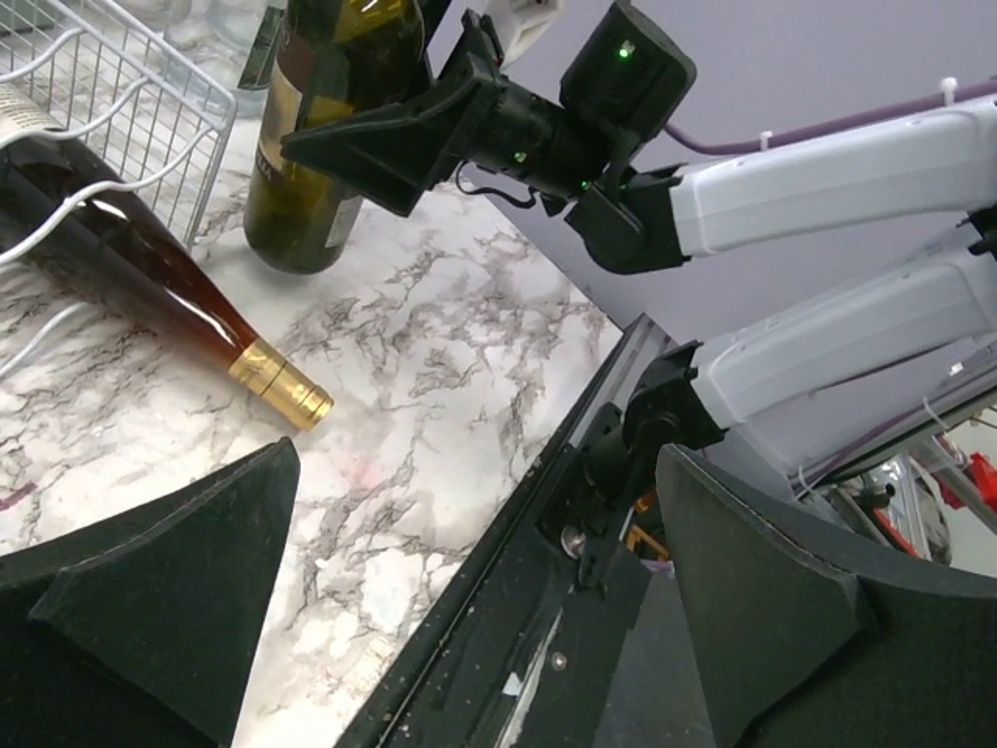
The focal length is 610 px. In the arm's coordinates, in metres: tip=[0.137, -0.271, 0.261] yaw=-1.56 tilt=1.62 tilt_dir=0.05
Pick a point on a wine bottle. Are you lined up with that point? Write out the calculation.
Wine bottle: at (348, 53)
Going straight down, the gripper lands at: (214, 708)
Error right in the image ≈ -0.068 m (measured in the arm's xy plane; from this camera angle, the point appears right of the landing spot)
Error up in the image ≈ 0.264 m
Image right, in the arm's axes = (cos(yaw), sin(yaw)) = (cos(-1.56), sin(-1.56)) = (0.011, -1.000)
Image up, in the arm's axes = (-sin(yaw), cos(yaw)) = (1.000, 0.011)
Move = error right × image right + error up × image up = -0.068 × (0.011, -1.000) + 0.264 × (1.000, 0.011) = (0.263, 0.071) m
New position = tip + move = (0.137, -0.271) + (0.263, 0.071) = (0.400, -0.200) m
Length of the move = √(0.263² + 0.071²) = 0.272 m
Lined up (within 0.02 m)? 0.272 ≥ 0.02, so no
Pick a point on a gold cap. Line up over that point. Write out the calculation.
Gold cap: at (260, 370)
Going straight down, the gripper lands at: (214, 708)
Error right in the image ≈ -0.039 m (measured in the arm's xy plane; from this camera angle, the point appears right of the landing spot)
Error up in the image ≈ 0.175 m
Image right, in the arm's axes = (cos(yaw), sin(yaw)) = (cos(-1.56), sin(-1.56)) = (0.011, -1.000)
Image up, in the arm's axes = (-sin(yaw), cos(yaw)) = (1.000, 0.011)
Move = error right × image right + error up × image up = -0.039 × (0.011, -1.000) + 0.175 × (1.000, 0.011) = (0.175, 0.041) m
New position = tip + move = (0.137, -0.271) + (0.175, 0.041) = (0.312, -0.230) m
Length of the move = √(0.175² + 0.041²) = 0.180 m
Lined up to begin with (within 0.02 m)? 0.180 ≥ 0.02, so no
